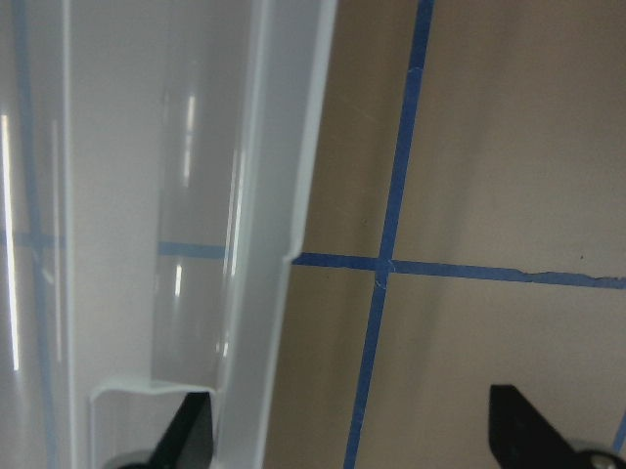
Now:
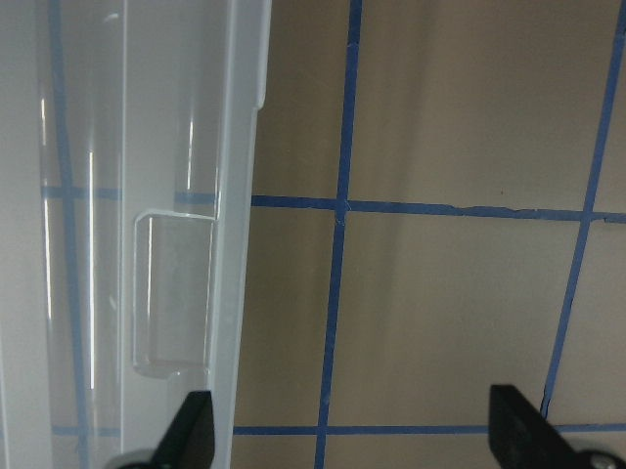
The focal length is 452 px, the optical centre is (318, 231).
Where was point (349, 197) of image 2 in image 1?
[394, 257]
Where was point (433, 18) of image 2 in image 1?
[522, 39]
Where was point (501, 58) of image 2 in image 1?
[601, 94]
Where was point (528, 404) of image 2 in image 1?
on the gripper
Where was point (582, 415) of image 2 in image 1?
out of view
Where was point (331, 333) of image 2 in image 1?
[359, 409]
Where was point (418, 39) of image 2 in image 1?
[499, 66]
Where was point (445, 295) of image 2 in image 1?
[499, 371]
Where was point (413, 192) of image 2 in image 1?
[473, 254]
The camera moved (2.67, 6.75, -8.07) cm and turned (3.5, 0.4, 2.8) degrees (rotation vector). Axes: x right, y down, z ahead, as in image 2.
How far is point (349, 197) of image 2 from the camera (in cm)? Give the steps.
In image 1: (394, 257)
Lens distortion: small
With the camera's turn undone = (394, 257) rotated by (-3.5, -0.4, -2.8) degrees = (393, 281)
Disparity in y = 281 - 197 = 84 px
Pixels from centre = 281 - 231 = 50 px
Depth = (focal length * move down - pixels from centre * move ahead) / disparity = (452 * 6.75 - 50 * (-8.07)) / 84 = (3051 - (-403.5)) / 84 = 3454.5 / 84 = 41.1 cm
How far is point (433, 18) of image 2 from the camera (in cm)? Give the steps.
In image 1: (522, 39)
Lens distortion: small
With the camera's turn undone = (522, 39) rotated by (-3.5, -0.4, -2.8) degrees = (505, 62)
Disparity in x = 505 - 433 = 72 px
Pixels from centre = 505 - 318 = 187 px
Depth = (focal length * move right - pixels from centre * move ahead) / disparity = (452 * 2.67 - 187 * (-8.07)) / 72 = (1206.84 - (-1509.09)) / 72 = 2715.93 / 72 = 37.7 cm
